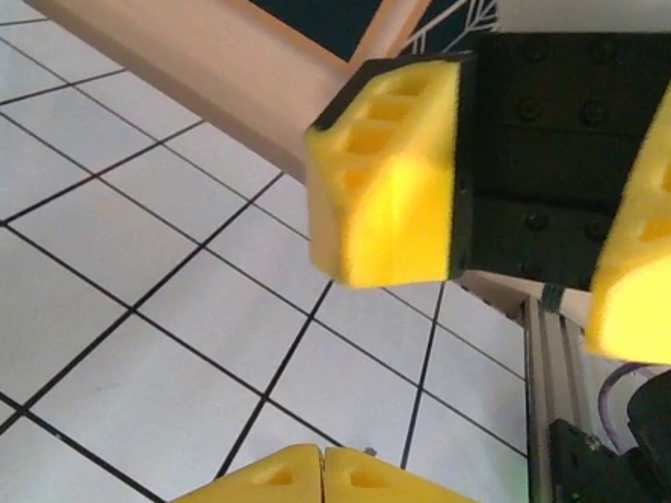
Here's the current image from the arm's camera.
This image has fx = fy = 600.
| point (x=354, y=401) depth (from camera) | 0.41 m |
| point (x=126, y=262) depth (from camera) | 0.40 m |
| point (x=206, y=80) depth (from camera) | 0.70 m |
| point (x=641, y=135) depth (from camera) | 0.15 m |
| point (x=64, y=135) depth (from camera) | 0.48 m |
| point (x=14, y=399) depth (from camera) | 0.29 m |
